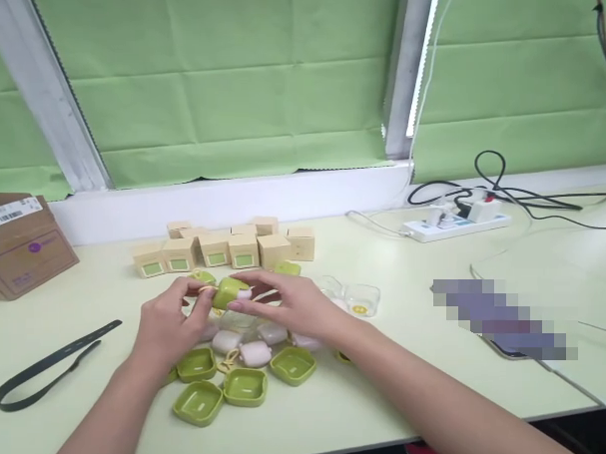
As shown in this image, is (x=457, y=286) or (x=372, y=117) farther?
(x=372, y=117)

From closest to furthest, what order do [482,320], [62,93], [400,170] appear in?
[482,320]
[62,93]
[400,170]

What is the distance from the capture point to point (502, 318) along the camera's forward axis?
452mm

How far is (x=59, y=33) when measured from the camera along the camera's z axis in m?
0.562

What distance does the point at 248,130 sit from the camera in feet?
2.601

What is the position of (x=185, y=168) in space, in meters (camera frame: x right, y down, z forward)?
(-0.301, -0.200, 0.794)

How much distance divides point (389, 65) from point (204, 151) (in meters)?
0.494

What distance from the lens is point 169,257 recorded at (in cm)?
55.3

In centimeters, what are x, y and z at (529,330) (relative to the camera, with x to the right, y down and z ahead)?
(27.1, 17.0, 42.9)

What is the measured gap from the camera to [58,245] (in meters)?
0.564

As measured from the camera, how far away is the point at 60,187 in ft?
2.237

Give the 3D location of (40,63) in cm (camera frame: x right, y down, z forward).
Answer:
(-48.7, -40.3, 54.8)

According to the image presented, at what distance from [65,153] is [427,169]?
834mm

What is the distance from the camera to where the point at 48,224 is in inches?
21.22

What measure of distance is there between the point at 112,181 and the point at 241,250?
451mm

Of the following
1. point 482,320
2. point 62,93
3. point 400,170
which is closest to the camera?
point 482,320

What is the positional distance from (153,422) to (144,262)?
33.8 cm

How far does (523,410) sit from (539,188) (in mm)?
819

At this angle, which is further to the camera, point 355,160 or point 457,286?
point 355,160

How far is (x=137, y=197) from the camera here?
2.299 ft

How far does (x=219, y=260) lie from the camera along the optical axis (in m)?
0.600

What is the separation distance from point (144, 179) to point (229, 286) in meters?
0.584

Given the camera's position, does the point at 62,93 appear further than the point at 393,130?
No
